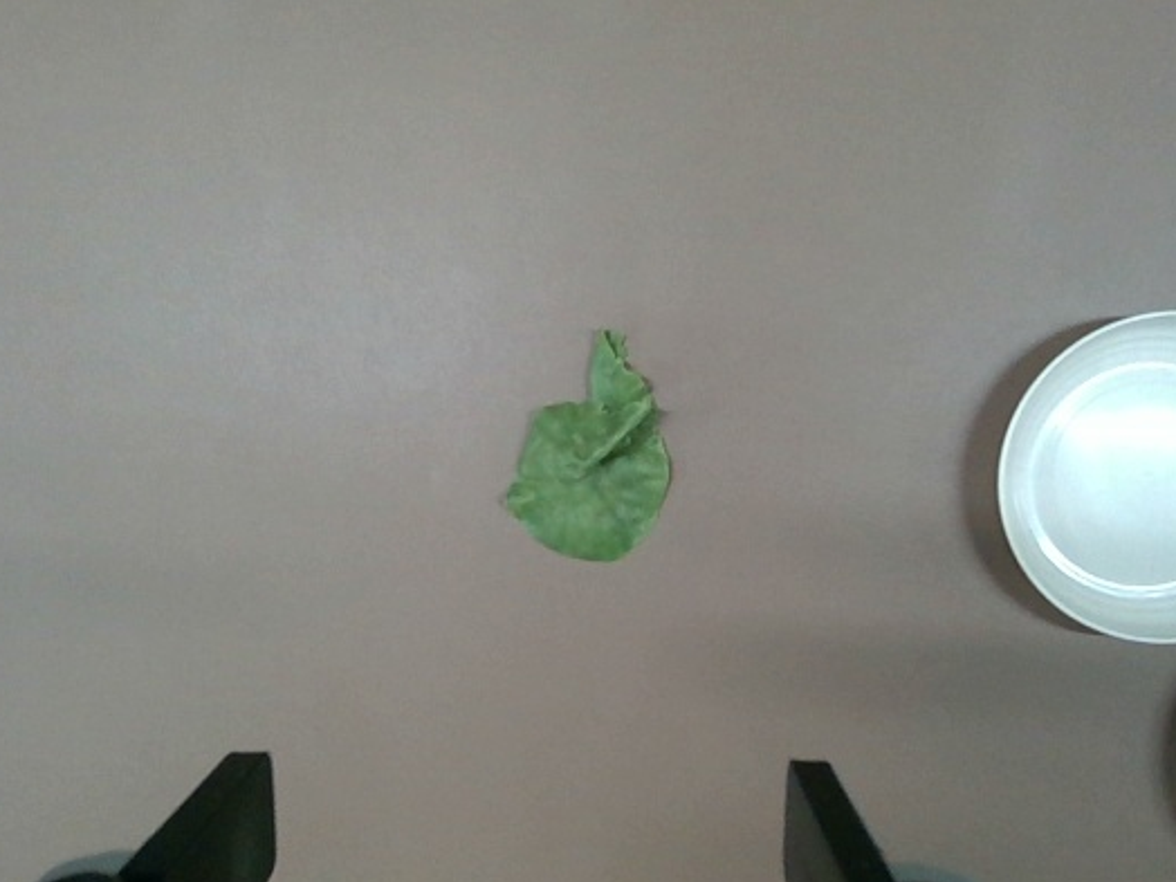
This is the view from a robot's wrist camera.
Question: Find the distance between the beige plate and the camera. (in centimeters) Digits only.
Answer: 52.1

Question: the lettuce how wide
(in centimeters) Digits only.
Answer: 9.3

